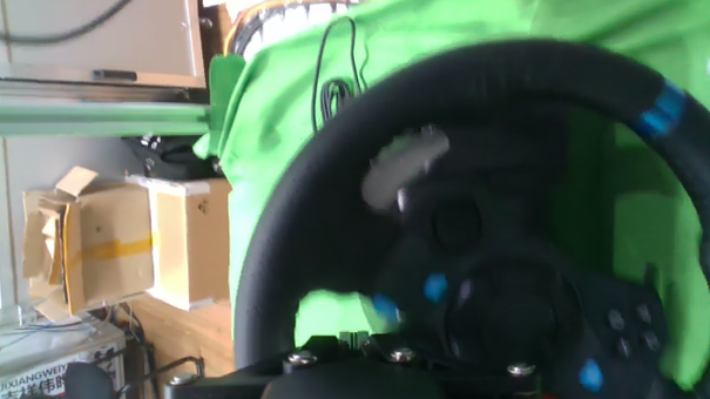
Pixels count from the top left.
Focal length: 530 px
From where the picture was taken, the surface at <151, 205> is about 1.75 metres away.
The camera sees the surface at <124, 373> at a depth of 2.72 metres.
In this image, the depth of the surface at <169, 184> is roughly 1.66 metres.
Out of the surface at <266, 209> and the surface at <366, 49>, closest to the camera is the surface at <266, 209>.
Along the camera's viewing axis, the surface at <698, 46> is 0.33 metres out.
The surface at <698, 46> and the surface at <151, 205> are 1.67 metres apart.
The 3D distance between the surface at <169, 184> and the surface at <182, 177> comes to 0.05 metres.
The direct distance between the surface at <366, 49> and the surface at <266, 209> works out to 0.32 metres.
